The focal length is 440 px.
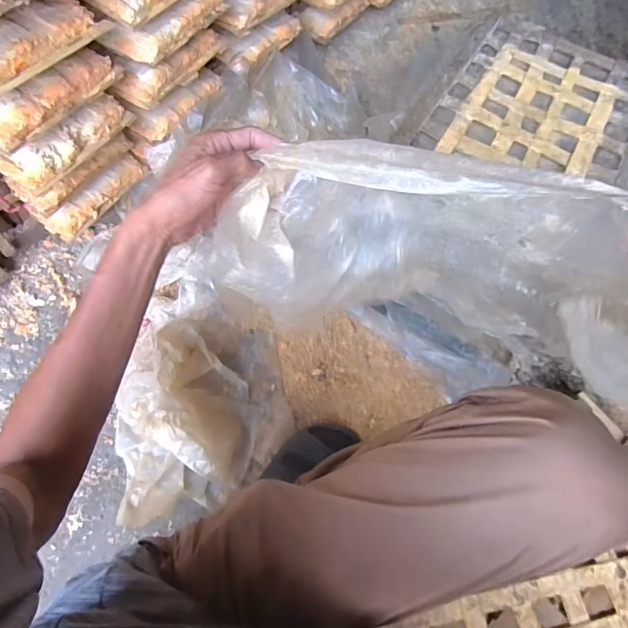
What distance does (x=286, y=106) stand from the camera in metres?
0.927

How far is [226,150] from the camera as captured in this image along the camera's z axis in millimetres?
404

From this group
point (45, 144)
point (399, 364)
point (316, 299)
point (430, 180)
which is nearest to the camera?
point (430, 180)

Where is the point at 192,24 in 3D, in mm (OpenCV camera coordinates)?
(-203, -479, 671)

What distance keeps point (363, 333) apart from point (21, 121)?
2.190ft

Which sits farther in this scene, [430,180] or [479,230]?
[479,230]

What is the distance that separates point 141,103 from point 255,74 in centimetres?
27.5

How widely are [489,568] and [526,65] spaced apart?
797mm

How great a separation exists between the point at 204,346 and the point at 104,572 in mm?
389

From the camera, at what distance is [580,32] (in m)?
1.339

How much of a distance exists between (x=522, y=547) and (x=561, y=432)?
8.5cm

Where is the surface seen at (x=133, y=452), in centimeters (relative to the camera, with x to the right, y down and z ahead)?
(-30.8, 23.2, 71.7)

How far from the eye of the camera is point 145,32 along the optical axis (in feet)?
2.087

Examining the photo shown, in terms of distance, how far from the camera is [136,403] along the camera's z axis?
0.656 metres

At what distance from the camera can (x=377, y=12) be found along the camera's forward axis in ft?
4.068

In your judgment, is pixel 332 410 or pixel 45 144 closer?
pixel 45 144

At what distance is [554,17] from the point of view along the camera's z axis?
1.346 meters

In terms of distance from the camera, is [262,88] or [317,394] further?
[262,88]

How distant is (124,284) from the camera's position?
38.4 centimetres

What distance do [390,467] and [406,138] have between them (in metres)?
0.478

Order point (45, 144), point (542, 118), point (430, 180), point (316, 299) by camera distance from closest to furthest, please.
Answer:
1. point (430, 180)
2. point (316, 299)
3. point (45, 144)
4. point (542, 118)

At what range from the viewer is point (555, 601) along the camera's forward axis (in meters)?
0.683

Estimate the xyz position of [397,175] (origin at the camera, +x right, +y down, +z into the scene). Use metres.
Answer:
(0.067, -0.115, 0.368)
